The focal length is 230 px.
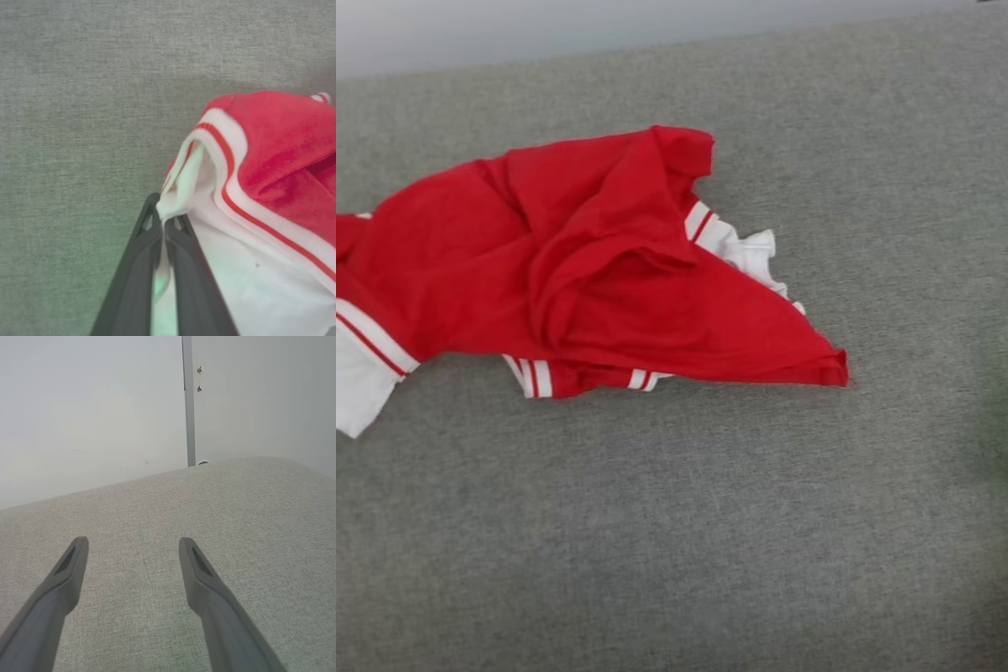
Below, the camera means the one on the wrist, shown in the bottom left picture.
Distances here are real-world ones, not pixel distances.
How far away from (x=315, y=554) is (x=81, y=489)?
18.32 inches

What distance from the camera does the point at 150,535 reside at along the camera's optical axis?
0.799 feet

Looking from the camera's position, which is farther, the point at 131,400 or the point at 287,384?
the point at 287,384

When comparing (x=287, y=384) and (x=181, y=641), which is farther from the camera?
(x=287, y=384)

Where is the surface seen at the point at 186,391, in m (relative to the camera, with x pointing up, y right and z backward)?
(0.239, 0.039, -0.508)

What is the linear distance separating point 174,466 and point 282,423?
0.32 metres

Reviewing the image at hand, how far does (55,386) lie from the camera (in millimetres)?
414

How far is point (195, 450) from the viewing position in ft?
2.07

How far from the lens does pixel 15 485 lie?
48.5cm

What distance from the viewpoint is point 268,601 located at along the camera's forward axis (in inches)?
6.95

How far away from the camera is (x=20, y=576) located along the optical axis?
204 mm

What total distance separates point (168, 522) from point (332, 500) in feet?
0.59

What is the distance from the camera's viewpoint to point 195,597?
0.295 ft

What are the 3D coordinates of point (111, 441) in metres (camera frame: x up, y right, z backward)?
(0.137, -0.124, -0.497)

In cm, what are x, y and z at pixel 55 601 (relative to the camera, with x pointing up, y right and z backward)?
(-3.2, -3.7, -7.1)

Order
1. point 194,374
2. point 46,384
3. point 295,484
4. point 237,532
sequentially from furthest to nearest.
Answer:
point 194,374 → point 46,384 → point 295,484 → point 237,532

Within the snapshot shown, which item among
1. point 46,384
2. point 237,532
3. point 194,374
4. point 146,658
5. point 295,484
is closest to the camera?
point 146,658

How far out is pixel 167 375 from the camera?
46.4cm

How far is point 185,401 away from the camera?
507mm

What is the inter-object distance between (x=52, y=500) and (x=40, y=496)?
212 millimetres

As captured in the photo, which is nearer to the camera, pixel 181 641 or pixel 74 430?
pixel 181 641

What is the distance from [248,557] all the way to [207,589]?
0.456ft

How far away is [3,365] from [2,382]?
0.03 metres
